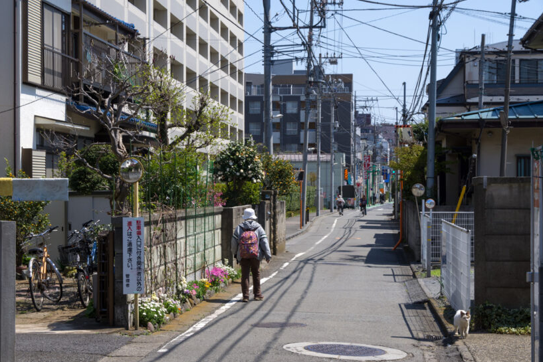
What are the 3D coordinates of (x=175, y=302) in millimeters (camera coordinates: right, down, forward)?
(-1572, 1998, 9947)

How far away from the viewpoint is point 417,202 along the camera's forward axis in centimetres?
2154

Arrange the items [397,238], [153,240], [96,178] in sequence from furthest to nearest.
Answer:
[397,238]
[96,178]
[153,240]

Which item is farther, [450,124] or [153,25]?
[153,25]

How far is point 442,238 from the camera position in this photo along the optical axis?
41.0ft

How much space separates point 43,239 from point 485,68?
3463 cm

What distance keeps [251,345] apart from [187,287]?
10.5 feet

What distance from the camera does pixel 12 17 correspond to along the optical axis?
1565 centimetres

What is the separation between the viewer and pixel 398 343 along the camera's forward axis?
8.41 metres

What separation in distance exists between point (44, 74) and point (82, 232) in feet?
22.4

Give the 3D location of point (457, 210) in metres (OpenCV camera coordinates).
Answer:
(5.81, 0.93, 18.89)

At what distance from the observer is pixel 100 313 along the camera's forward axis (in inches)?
350

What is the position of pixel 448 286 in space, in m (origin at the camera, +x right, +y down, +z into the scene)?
(3.31, 1.97, 11.30)

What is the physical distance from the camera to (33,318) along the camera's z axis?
9.62 metres

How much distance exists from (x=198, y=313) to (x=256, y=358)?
334 centimetres

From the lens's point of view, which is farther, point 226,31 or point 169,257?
point 226,31

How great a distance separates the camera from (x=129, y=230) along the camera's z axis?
8.52 metres

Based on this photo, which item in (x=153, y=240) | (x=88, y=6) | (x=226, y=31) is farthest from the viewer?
(x=226, y=31)

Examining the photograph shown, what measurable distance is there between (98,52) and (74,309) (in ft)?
36.8

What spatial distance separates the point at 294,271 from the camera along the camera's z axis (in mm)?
17642

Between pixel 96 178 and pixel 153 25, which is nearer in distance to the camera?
pixel 96 178

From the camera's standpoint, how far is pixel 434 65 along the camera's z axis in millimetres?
21838

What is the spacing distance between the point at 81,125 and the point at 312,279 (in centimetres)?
844
